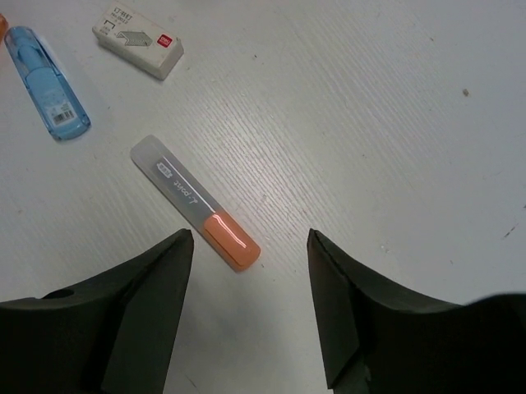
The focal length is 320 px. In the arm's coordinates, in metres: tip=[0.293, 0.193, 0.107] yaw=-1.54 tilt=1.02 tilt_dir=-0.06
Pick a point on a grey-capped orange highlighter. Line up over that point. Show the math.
Grey-capped orange highlighter: at (234, 245)
Spot straight below the gripper: (238, 238)
Gap right in the image ≈ -0.003 m
Gap up in the image ≈ -0.005 m
Image right, in the arm's axes = (cos(yaw), sin(yaw)) = (cos(-1.54), sin(-1.54)) = (0.031, -1.000)
Image up, in the arm's axes = (-sin(yaw), cos(yaw)) = (1.000, 0.031)
Move = gap right × image right + gap up × image up = -0.003 × (0.031, -1.000) + (-0.005) × (1.000, 0.031) = (-0.005, 0.003) m
New position = tip + move = (0.293, 0.193) + (-0.005, 0.003) = (0.288, 0.196) m
Length of the move = √((-0.005)² + 0.003²) = 0.006 m
Lined up to begin with (within 0.02 m)? 0.006 < 0.02, so yes
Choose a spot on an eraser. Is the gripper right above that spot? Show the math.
Eraser: at (121, 30)
Spot straight below the gripper: (238, 238)
Gap right in the image ≈ -0.087 m
Gap up in the image ≈ 0.147 m
Image right, in the arm's axes = (cos(yaw), sin(yaw)) = (cos(-1.54), sin(-1.54)) = (0.031, -1.000)
Image up, in the arm's axes = (-sin(yaw), cos(yaw)) = (1.000, 0.031)
Move = gap right × image right + gap up × image up = -0.087 × (0.031, -1.000) + 0.147 × (1.000, 0.031) = (0.144, 0.092) m
New position = tip + move = (0.293, 0.193) + (0.144, 0.092) = (0.437, 0.285) m
Length of the move = √(0.144² + 0.092²) = 0.171 m
Lined up (within 0.02 m)? 0.171 ≥ 0.02, so no
